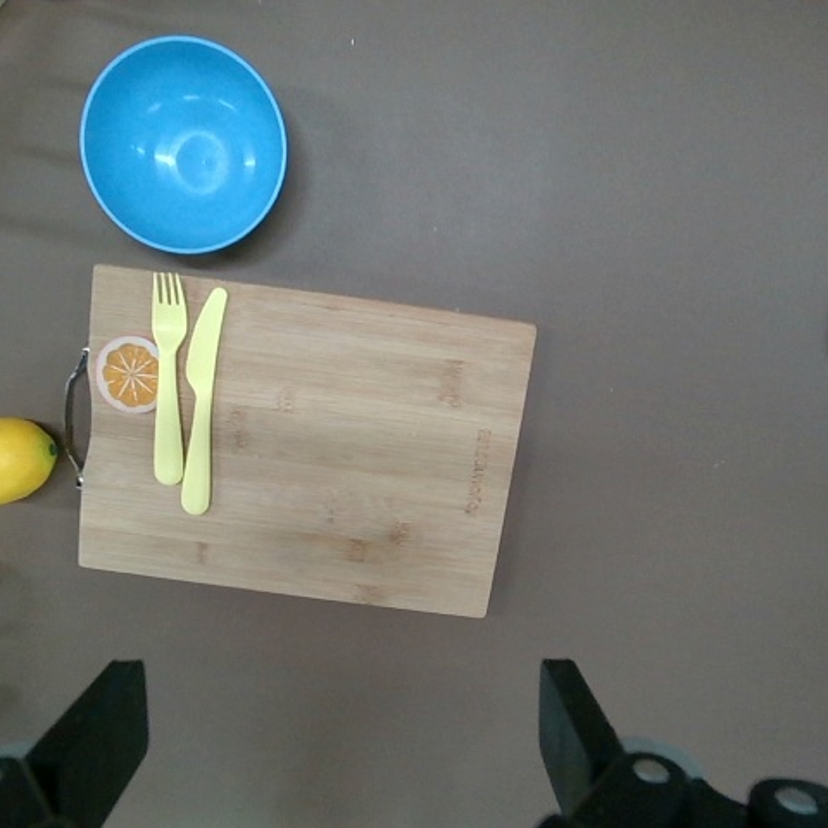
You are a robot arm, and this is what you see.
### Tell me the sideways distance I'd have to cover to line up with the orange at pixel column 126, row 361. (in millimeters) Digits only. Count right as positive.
-184

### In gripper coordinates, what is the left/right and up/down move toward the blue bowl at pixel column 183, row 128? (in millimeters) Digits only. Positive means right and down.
(-134, -241)

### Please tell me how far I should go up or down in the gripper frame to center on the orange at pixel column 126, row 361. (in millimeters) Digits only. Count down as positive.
-77

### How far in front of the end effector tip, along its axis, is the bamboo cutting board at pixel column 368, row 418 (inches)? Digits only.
13.6

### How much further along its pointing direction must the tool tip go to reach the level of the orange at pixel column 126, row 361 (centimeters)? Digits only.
33.9

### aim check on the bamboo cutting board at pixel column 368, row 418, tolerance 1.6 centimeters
No

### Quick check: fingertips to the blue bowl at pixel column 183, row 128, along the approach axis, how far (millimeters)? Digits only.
328

